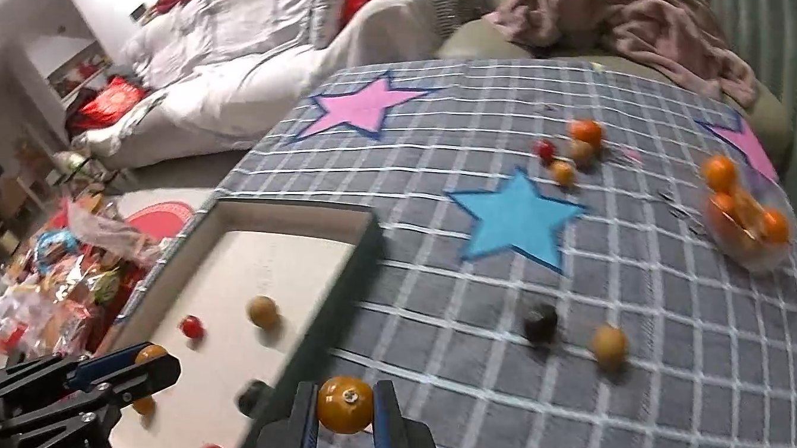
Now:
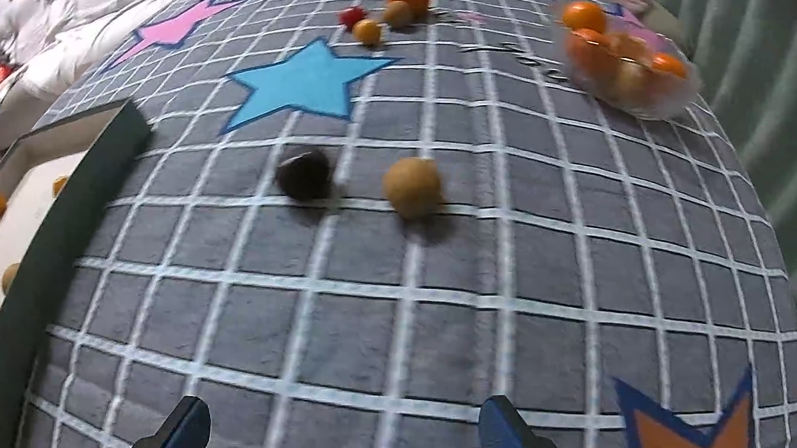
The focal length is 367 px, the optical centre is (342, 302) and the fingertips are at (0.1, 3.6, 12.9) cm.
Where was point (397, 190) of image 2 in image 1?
[603, 351]
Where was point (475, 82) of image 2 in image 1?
[642, 239]
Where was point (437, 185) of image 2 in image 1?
[623, 345]
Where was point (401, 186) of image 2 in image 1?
[606, 349]
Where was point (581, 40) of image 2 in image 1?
[719, 209]
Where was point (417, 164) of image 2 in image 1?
[614, 332]
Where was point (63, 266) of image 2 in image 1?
[320, 353]
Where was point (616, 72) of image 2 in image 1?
[739, 238]
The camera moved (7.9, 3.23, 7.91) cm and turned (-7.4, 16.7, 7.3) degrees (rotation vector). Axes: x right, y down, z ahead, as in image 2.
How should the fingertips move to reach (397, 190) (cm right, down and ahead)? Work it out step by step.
Match in image 1: (603, 351)
Lens distortion: too large to triangulate
Depth ≈ 14.0 cm
Right of the camera ≈ 2.2 cm
Down from the camera ≈ -4.5 cm
Offset = (right, down, depth) − fingertips = (2.2, -4.5, 14.0) − (0.1, 3.6, 12.9) = (2.1, -8.1, 1.1) cm
Would the fingertips close on that exact spot? no
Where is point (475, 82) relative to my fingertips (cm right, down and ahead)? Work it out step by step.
Match in image 1: (642, 239)
Lens distortion: too large to triangulate
Depth ≈ 19.3 cm
Right of the camera ≈ 8.5 cm
Down from the camera ≈ -14.2 cm
Offset = (right, down, depth) − fingertips = (8.5, -14.2, 19.3) − (0.1, 3.6, 12.9) = (8.4, -17.8, 6.4) cm
Would the fingertips close on that exact spot? no
